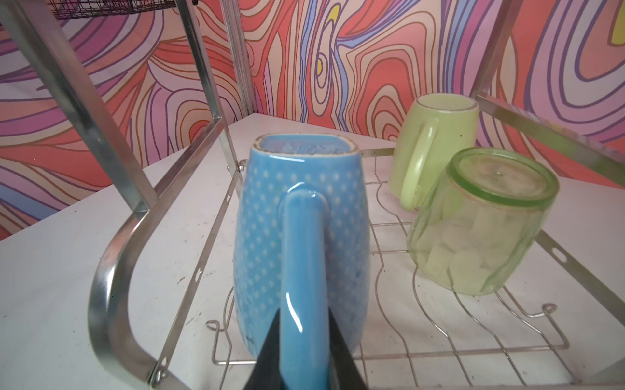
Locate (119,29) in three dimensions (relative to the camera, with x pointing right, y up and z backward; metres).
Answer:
(-0.368, 0.317, -0.445)

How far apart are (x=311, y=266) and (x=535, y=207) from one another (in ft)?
0.537

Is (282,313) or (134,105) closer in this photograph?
(282,313)

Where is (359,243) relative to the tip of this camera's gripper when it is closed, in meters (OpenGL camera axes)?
(0.027, 0.030, -0.001)

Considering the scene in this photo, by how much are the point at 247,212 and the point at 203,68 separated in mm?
205

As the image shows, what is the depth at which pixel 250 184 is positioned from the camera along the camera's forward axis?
0.298 feet

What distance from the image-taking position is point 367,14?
45.1cm

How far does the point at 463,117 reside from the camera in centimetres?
20.8

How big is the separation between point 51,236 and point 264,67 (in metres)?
0.604

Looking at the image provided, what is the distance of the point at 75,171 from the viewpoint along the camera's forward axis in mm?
458

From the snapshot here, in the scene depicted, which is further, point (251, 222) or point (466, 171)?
point (466, 171)

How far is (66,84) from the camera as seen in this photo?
3.55 inches

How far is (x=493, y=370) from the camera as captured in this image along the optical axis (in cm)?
18.6

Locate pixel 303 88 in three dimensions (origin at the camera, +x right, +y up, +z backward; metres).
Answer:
(0.009, 0.282, -0.620)

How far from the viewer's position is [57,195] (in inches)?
17.47

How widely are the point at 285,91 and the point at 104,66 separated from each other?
417 mm

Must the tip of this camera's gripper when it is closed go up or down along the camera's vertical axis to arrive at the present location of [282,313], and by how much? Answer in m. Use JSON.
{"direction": "up", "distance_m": 0.018}

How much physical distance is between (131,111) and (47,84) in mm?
523

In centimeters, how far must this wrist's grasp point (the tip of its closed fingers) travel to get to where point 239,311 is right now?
3.2

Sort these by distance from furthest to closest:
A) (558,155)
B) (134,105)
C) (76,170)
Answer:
(134,105), (76,170), (558,155)

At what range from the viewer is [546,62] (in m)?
0.346

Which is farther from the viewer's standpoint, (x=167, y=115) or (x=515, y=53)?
(x=167, y=115)

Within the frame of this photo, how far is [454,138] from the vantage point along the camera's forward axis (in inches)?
8.40

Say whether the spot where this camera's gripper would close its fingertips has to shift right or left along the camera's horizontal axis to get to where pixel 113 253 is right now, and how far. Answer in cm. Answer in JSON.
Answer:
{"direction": "left", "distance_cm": 9.8}

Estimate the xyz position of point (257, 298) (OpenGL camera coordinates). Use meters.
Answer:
(-0.019, -0.043, -0.097)

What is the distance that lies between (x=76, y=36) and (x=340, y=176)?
596 mm

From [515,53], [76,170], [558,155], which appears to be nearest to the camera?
[515,53]
